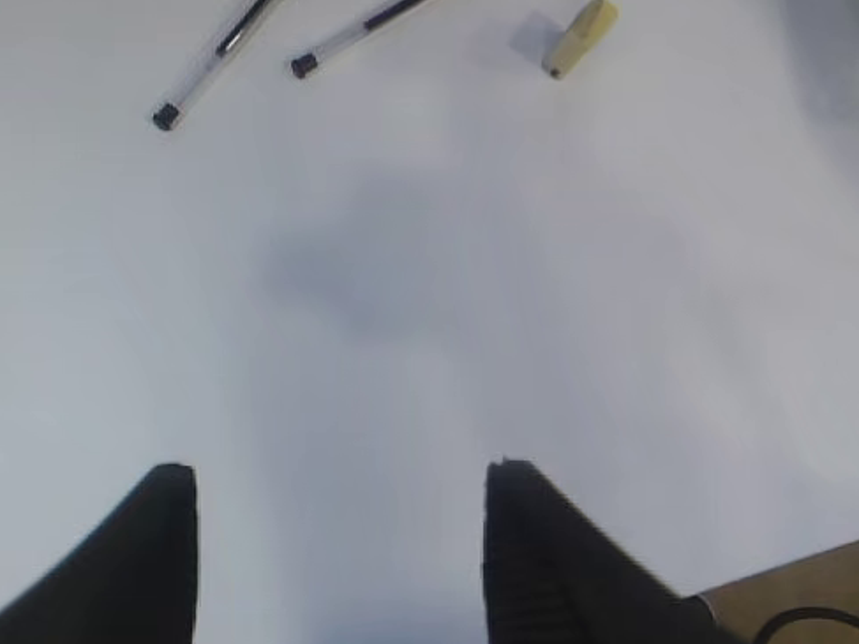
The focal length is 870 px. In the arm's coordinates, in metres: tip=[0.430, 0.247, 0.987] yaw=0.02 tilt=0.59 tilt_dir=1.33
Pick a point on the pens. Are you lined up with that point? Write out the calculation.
Pens: at (265, 6)
Where the gripper would land: (238, 490)
Gap right in the picture ≈ 0.005 m
Gap up in the picture ≈ 0.200 m
Picture right, in the arm's axes = (cos(yaw), sin(yaw)) = (cos(0.02), sin(0.02)) = (1.000, 0.020)
Picture up, in the arm's axes = (-sin(yaw), cos(yaw)) = (-0.020, 1.000)
Move = gap right × picture right + gap up × picture up = 0.005 × (1.000, 0.020) + 0.200 × (-0.020, 1.000) = (0.001, 0.200) m
New position = tip + move = (0.430, 0.247) + (0.001, 0.200) = (0.431, 0.447) m
Length of the move = √(0.001² + 0.200²) = 0.200 m
Lined up (within 0.02 m)? 0.200 ≥ 0.02, so no
